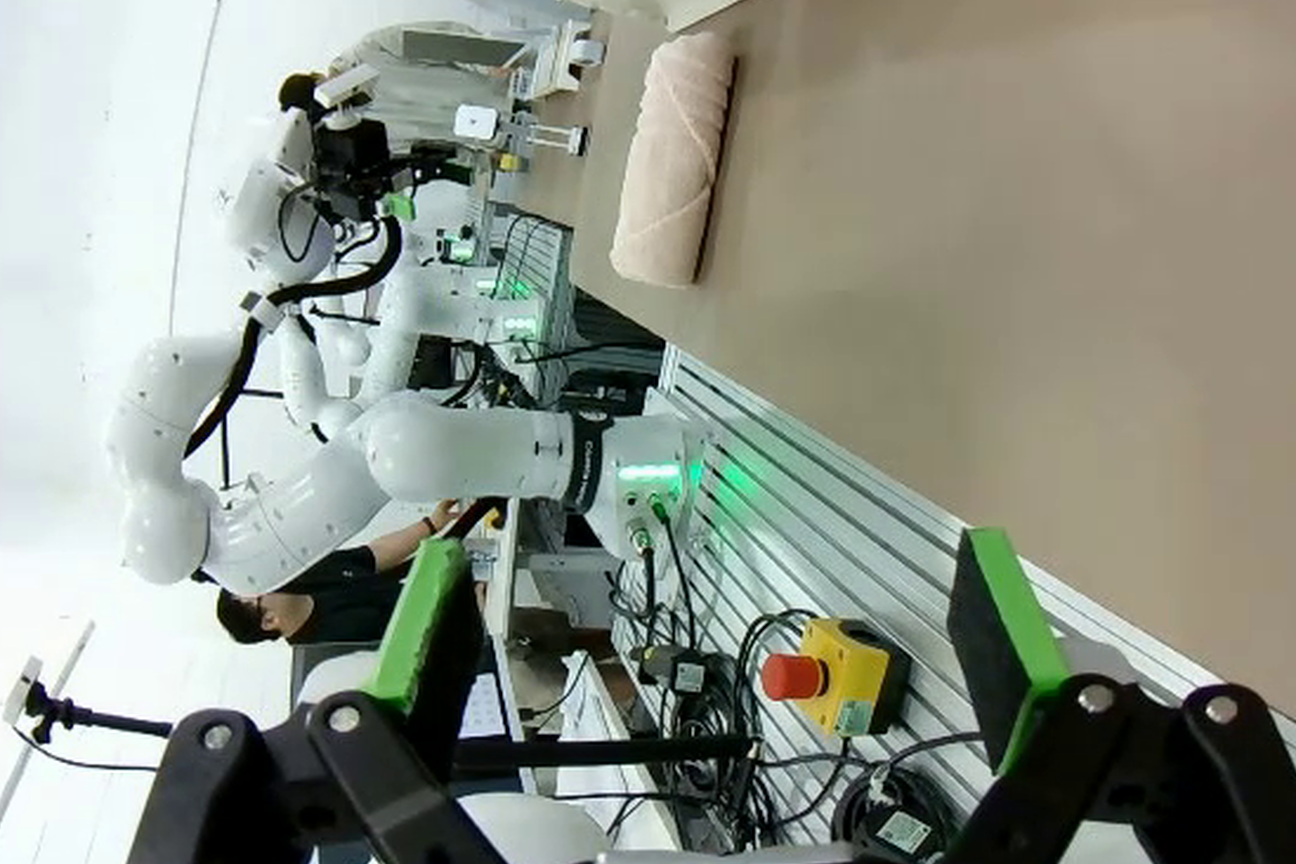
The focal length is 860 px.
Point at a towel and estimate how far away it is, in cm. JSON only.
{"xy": [678, 156], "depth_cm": 69.0}
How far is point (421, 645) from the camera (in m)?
0.111
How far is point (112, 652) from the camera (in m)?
3.464
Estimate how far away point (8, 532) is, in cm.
404.0
